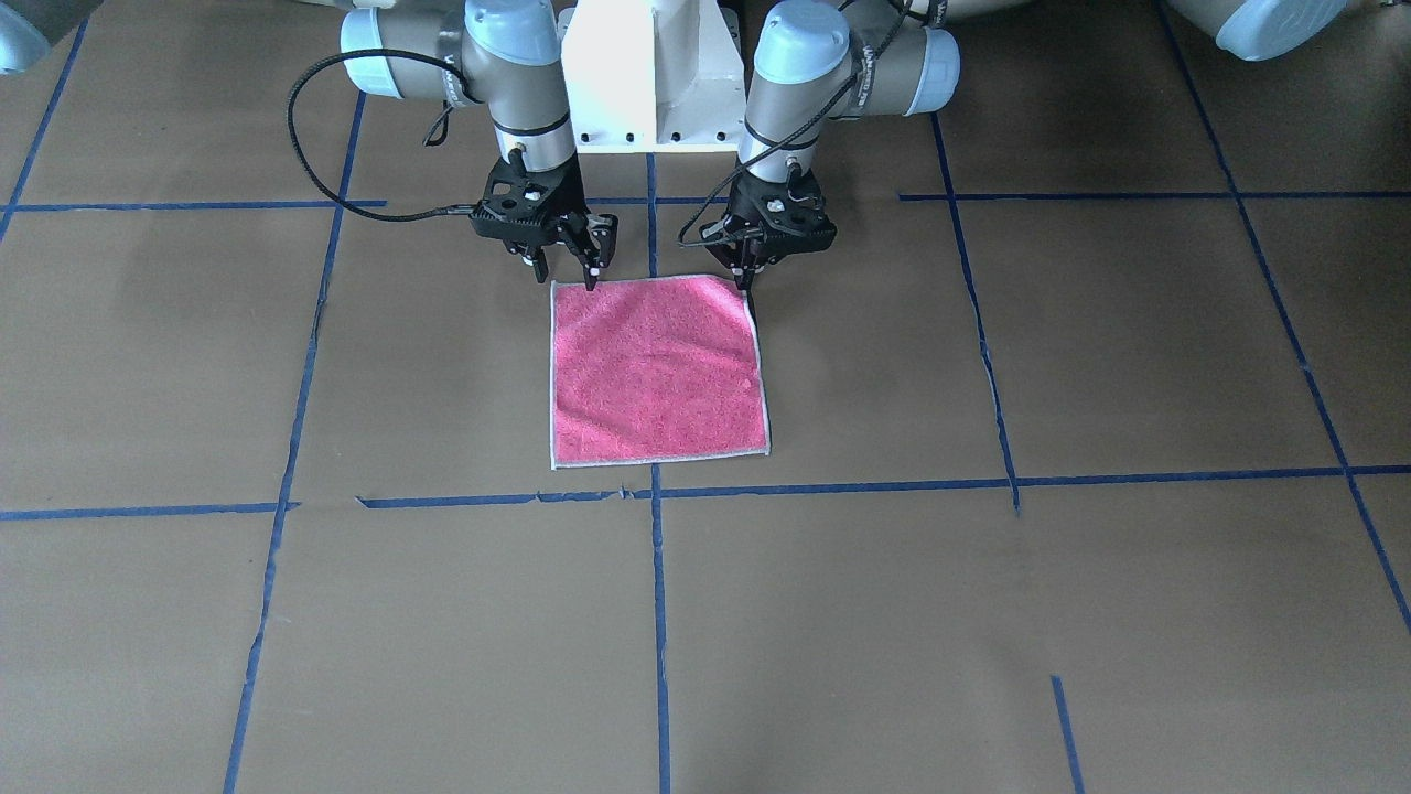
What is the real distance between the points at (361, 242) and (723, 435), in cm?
51.9
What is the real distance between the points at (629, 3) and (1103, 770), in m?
0.971
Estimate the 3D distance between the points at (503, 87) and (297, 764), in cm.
65.4
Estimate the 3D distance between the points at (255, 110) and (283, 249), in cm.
23.5
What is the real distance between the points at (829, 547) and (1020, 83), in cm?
76.6
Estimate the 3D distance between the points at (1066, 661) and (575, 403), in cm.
59.0
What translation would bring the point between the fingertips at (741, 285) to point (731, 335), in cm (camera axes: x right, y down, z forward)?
-1.2, 6.3, -1.2
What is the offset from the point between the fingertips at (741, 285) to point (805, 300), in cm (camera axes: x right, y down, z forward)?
8.0, 1.6, 1.9
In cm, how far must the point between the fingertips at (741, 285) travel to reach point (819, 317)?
10.4
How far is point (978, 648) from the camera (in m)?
0.780
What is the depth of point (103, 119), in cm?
101.3
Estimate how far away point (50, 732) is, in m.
0.717
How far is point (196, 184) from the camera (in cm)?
97.2
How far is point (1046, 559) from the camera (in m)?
0.819
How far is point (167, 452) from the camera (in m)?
0.829
